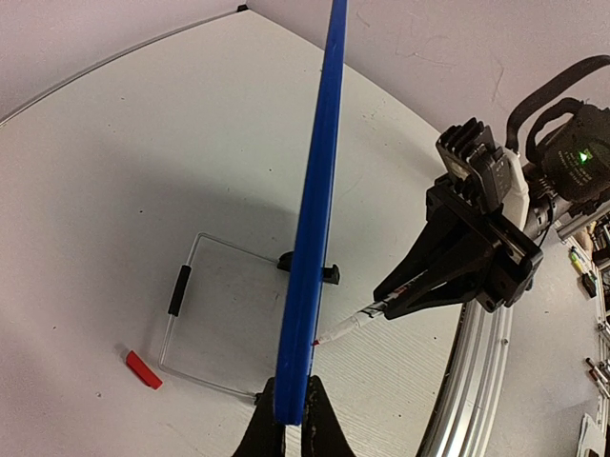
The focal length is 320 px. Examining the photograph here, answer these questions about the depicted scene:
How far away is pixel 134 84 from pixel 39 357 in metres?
0.414

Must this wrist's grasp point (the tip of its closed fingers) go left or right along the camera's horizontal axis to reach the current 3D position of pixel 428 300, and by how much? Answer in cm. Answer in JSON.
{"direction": "right", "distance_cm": 9.2}

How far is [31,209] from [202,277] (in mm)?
225

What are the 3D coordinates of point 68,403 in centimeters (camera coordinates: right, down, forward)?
(-21.2, 16.8, 21.7)

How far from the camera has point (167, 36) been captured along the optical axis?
1.781ft

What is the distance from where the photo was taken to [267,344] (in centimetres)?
32.1

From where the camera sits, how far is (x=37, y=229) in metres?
0.284

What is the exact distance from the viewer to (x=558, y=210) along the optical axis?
0.681ft

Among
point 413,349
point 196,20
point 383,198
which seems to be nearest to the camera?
point 413,349

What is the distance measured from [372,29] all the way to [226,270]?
0.630m

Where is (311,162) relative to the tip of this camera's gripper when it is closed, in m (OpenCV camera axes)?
(0.003, -0.065, -0.024)

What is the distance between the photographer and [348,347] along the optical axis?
1.146ft

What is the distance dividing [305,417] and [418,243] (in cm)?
16.7

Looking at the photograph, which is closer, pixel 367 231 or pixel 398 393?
pixel 398 393

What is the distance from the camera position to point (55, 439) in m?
0.193

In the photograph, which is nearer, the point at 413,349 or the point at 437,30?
the point at 413,349

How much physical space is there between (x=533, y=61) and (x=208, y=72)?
661 mm

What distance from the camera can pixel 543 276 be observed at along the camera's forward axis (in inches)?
22.40

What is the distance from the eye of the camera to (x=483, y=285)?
21.0cm

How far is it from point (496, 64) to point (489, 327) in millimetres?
537

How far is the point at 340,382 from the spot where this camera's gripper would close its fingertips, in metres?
0.265

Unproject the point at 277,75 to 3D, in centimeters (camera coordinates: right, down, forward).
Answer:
(-3.6, -28.1, 57.7)

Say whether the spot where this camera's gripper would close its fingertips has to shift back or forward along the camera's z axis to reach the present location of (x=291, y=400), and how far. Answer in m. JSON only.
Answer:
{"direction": "back", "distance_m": 0.038}

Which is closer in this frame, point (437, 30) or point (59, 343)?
point (59, 343)

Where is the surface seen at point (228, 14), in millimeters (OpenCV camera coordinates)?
(-171, -520, 685)

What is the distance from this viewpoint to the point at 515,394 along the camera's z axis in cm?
38.6

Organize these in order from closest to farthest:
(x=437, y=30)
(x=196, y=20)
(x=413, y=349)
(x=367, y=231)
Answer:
1. (x=413, y=349)
2. (x=367, y=231)
3. (x=437, y=30)
4. (x=196, y=20)
